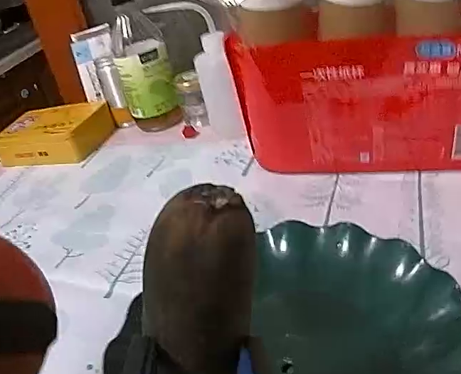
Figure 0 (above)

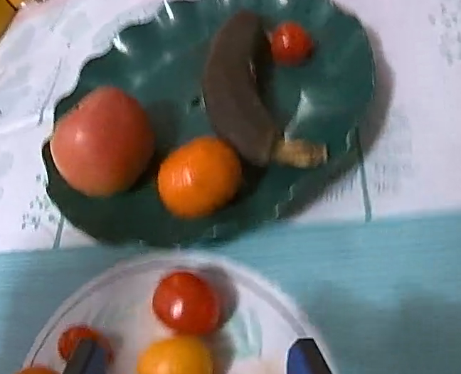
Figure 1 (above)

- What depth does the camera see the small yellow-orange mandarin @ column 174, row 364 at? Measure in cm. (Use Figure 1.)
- 18.5 cm
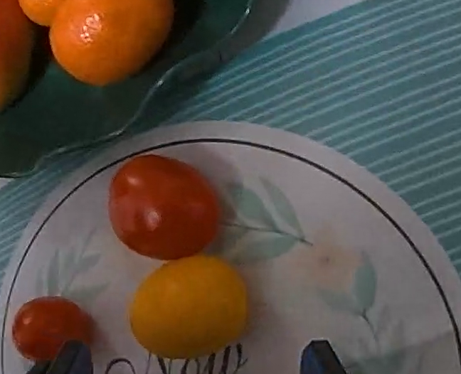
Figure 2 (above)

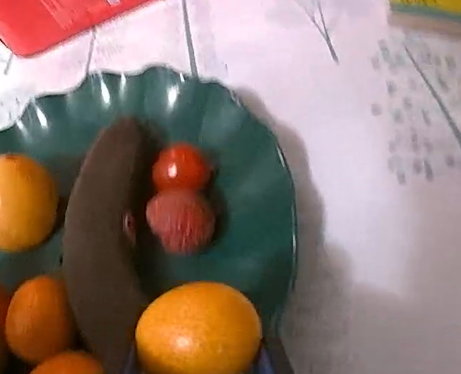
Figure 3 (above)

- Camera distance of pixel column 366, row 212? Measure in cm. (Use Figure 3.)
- 19.9 cm
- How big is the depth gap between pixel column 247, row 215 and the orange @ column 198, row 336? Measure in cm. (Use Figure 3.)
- 9.5 cm
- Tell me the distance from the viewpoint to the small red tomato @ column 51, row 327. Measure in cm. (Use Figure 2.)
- 13.8 cm
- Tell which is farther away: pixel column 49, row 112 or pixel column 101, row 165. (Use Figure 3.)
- pixel column 49, row 112
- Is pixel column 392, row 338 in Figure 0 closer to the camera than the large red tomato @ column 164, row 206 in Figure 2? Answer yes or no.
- no
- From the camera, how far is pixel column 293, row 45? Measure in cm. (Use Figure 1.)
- 28.0 cm
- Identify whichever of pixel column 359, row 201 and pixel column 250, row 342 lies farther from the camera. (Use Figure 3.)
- pixel column 359, row 201
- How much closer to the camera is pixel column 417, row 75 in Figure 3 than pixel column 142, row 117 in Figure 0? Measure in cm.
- 35.7 cm
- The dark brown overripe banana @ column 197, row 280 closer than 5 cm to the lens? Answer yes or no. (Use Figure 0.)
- no
